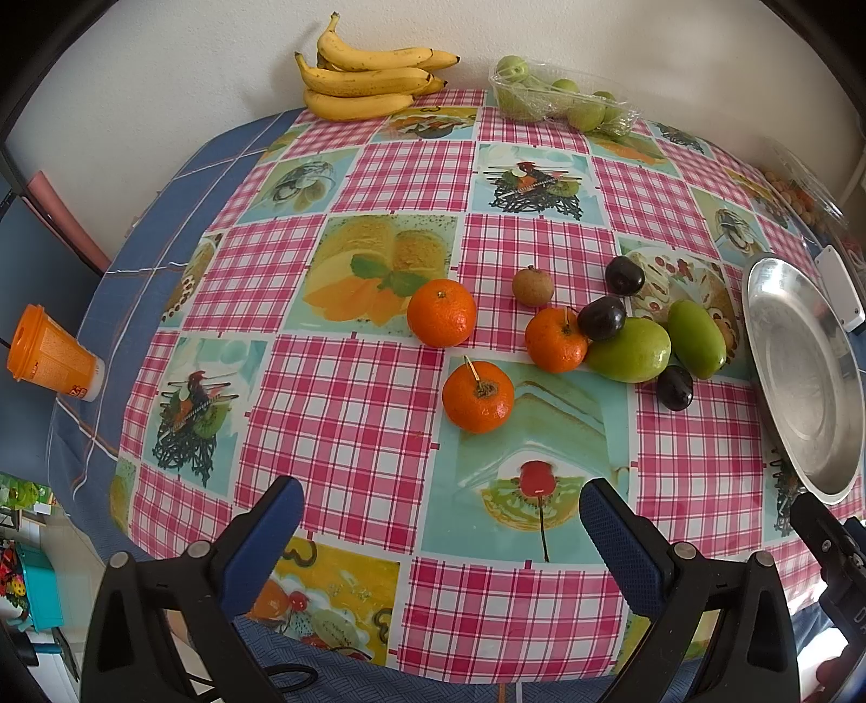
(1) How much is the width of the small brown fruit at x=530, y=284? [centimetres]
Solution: About 2.7 centimetres.
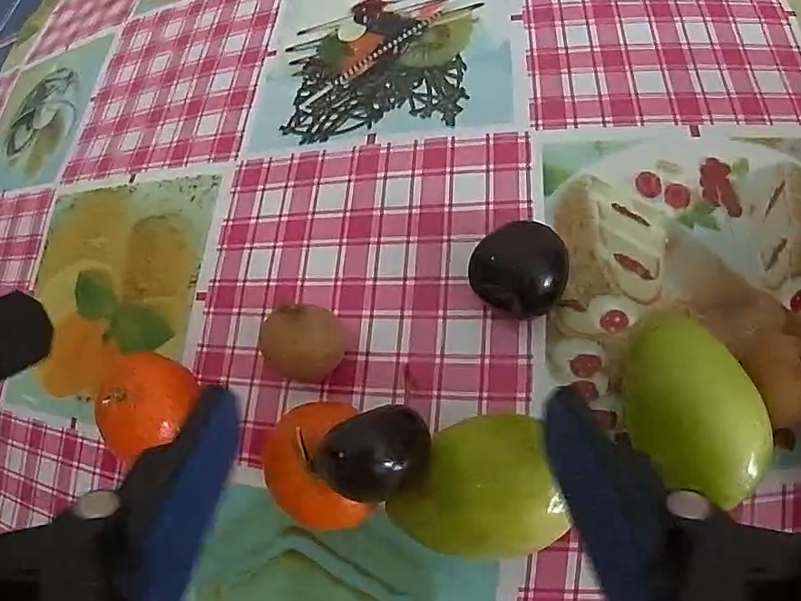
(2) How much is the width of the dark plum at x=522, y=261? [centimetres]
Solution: About 2.9 centimetres.
